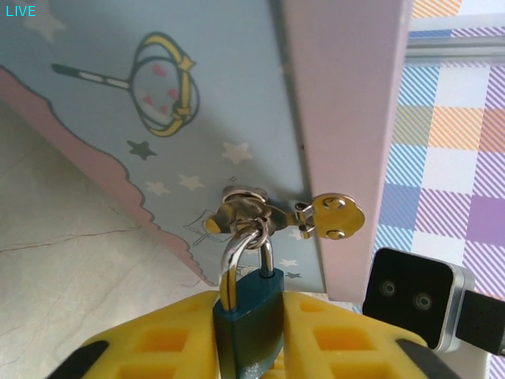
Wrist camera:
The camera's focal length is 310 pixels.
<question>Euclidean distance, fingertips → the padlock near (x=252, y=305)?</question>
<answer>Roughly 1.5 centimeters</answer>
